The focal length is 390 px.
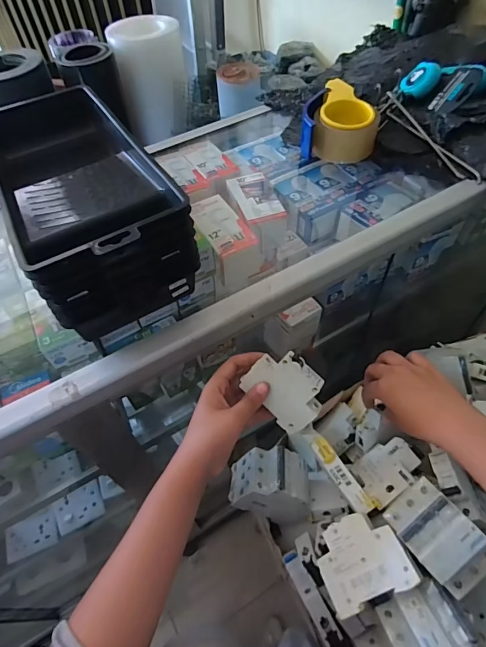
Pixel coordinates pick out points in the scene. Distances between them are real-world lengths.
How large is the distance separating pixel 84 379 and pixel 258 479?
0.221m

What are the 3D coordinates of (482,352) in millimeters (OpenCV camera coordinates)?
(325, 38, 546)

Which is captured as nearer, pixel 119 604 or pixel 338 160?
pixel 119 604

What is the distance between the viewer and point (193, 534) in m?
1.179

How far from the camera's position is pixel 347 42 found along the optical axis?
1.201 m

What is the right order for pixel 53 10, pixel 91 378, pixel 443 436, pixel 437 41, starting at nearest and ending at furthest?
1. pixel 443 436
2. pixel 91 378
3. pixel 437 41
4. pixel 53 10

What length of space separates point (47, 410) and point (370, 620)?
378mm

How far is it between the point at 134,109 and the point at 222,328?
1.173 meters

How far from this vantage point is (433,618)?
0.343 m

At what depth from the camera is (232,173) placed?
0.628 metres

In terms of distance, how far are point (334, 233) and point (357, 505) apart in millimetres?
421

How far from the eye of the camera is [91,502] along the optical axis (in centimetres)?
76.4

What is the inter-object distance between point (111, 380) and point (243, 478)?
19.1 cm

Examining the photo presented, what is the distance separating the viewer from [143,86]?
1281 mm

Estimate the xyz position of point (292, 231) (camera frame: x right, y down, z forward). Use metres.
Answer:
(0.086, -0.161, 0.677)

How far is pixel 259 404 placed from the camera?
39.3cm

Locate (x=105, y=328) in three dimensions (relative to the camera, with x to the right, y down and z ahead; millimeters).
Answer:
(-147, 5, 412)

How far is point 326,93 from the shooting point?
62.0 cm

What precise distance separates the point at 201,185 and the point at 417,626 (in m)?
0.576

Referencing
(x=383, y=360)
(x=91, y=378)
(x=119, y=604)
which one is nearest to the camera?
(x=119, y=604)

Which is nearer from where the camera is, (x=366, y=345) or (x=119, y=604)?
(x=119, y=604)

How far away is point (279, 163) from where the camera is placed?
71.2 cm
